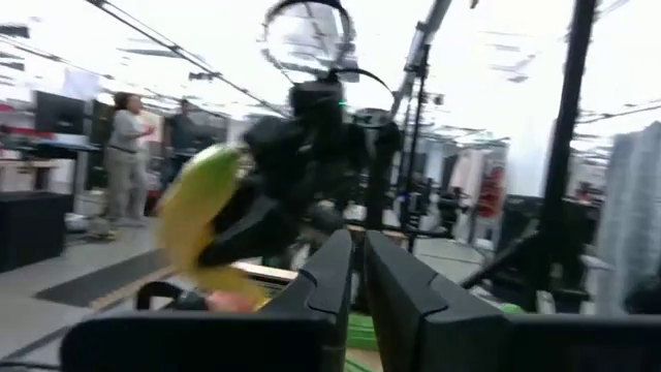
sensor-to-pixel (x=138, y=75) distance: 14.8 ft
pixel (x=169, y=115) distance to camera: 15.5 ft
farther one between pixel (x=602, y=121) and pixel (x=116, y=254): pixel (x=602, y=121)
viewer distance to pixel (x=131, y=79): 14.8 ft
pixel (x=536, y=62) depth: 13.2 ft
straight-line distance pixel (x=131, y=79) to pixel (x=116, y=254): 8.6 ft
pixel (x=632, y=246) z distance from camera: 7.6 ft
